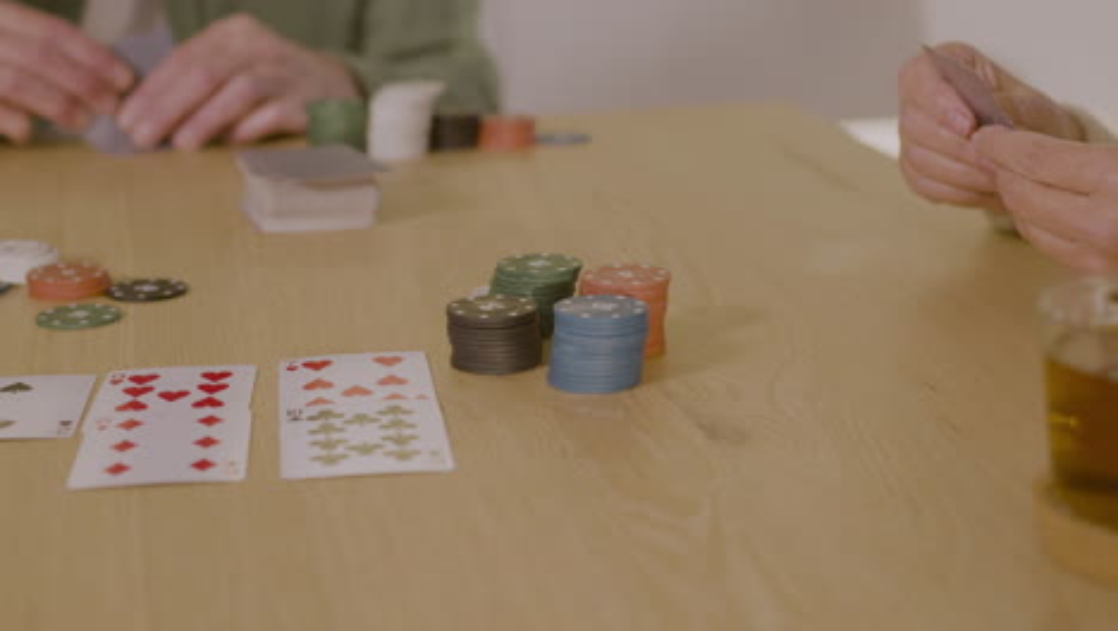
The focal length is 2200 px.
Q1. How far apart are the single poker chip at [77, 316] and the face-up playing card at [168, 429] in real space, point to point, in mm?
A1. 168 mm

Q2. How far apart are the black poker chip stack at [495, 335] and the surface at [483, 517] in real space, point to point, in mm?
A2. 143 mm

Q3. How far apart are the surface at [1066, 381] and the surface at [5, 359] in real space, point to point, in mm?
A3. 459 mm

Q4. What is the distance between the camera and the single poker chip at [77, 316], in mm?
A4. 1001 mm

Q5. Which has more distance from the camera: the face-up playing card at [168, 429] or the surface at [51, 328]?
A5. the surface at [51, 328]

